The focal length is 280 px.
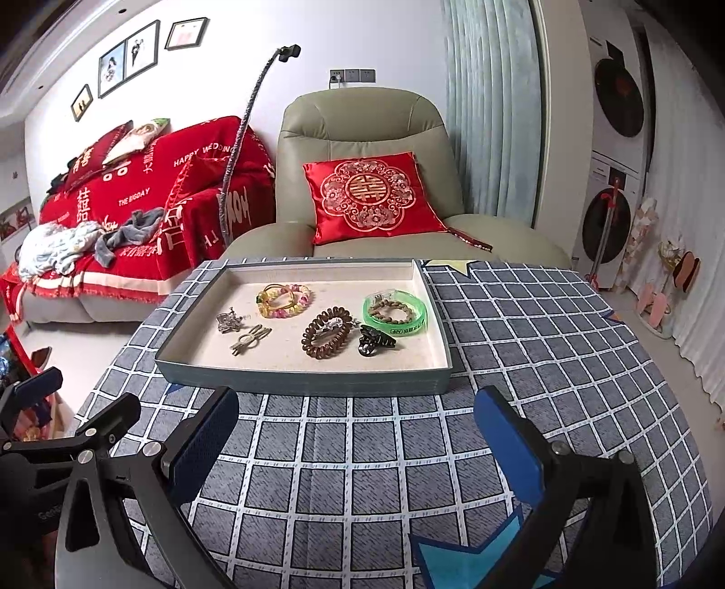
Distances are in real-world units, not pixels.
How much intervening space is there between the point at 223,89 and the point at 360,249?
1.494 metres

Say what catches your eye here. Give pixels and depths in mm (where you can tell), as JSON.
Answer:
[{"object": "green armchair", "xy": [362, 135], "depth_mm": 988}, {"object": "red cushion", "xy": [372, 199], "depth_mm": 834}, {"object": "tray", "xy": [298, 380], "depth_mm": 227}, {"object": "brown bead bracelet", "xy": [393, 312]}]

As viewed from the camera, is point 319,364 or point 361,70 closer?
point 319,364

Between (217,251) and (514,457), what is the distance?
91.9cm

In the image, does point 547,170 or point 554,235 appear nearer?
point 547,170

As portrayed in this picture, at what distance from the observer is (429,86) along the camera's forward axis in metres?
1.199

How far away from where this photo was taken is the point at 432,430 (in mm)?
208

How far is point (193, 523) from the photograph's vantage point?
134 mm

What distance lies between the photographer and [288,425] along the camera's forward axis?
218mm

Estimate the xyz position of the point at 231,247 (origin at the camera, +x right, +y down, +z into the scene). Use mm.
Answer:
(-336, -169, 694)

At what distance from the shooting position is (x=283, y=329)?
0.316 meters

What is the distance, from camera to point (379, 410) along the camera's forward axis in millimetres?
229

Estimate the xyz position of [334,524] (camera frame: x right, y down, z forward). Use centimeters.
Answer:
(-1.4, 14.6, 14.7)

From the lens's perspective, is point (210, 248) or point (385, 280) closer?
point (385, 280)

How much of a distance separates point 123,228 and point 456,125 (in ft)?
5.534

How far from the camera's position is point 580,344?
271 mm

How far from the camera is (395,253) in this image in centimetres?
70.9

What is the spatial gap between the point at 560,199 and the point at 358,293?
3.276ft
